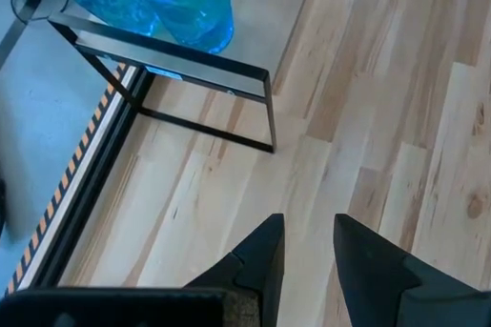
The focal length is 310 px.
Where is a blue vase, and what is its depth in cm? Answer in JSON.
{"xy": [197, 19], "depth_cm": 24.1}
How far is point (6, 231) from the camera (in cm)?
125.7
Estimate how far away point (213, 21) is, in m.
0.253
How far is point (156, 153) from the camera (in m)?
0.421
